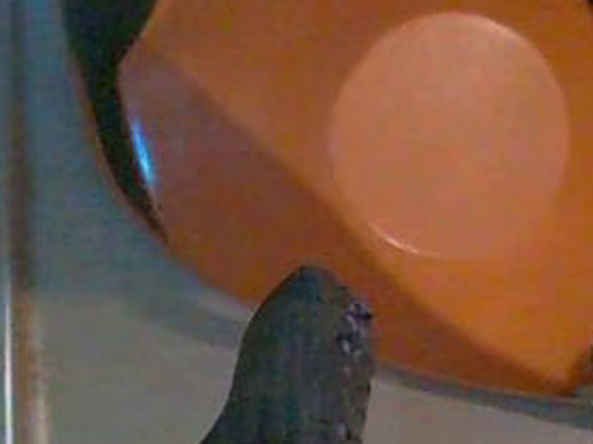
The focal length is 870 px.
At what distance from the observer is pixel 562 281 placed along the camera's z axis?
0.246m

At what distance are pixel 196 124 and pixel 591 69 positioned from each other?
0.389 feet

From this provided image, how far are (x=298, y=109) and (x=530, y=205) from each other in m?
0.077

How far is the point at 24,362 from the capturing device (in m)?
0.136

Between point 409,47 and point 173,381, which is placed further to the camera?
point 409,47

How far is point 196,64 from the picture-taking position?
262mm

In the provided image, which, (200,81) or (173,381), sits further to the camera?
(200,81)

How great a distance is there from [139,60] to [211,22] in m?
0.024

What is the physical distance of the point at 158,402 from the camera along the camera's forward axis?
0.129m

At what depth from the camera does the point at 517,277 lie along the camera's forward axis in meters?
0.251

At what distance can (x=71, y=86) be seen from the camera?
208 millimetres

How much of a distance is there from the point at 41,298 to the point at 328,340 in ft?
0.247

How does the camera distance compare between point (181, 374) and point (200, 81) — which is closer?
point (181, 374)

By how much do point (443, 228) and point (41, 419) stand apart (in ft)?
0.526

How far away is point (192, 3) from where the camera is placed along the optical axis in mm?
258

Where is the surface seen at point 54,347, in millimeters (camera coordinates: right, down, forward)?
(-38, 20, 139)

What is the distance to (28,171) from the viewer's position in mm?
180

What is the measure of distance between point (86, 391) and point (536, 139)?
0.174 m

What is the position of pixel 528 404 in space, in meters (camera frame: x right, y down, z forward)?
(0.037, 0.029, 0.132)

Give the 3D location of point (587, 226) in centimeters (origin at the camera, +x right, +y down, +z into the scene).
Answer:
(8.7, 0.2, 24.9)

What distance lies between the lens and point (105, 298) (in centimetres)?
14.8
